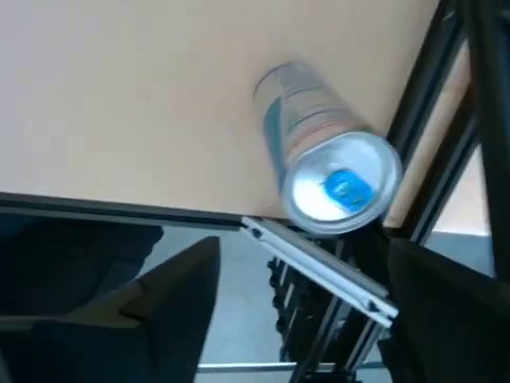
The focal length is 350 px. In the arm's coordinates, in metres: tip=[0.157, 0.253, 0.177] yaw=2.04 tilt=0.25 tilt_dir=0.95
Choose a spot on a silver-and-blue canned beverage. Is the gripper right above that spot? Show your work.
Silver-and-blue canned beverage: at (336, 161)
Spot straight below the gripper: (288, 178)
Gap right in the picture ≈ 0.020 m
Gap up in the picture ≈ 0.006 m
Picture right, in the arm's axes = (cos(yaw), sin(yaw)) = (cos(2.04), sin(2.04)) = (-0.452, 0.892)
Picture up, in the arm's axes = (-sin(yaw), cos(yaw)) = (-0.892, -0.452)
Move = gap right * picture right + gap up * picture up = 0.020 * (-0.452, 0.892) + 0.006 * (-0.892, -0.452) = (-0.014, 0.015) m
Goal = tip + move = (0.157, 0.253) + (-0.014, 0.015) = (0.143, 0.268) m
Length of the move = sqrt((-0.014)^2 + 0.015^2) = 0.021 m
Lined up (within 0.02 m)? 0.021 >= 0.02, so no
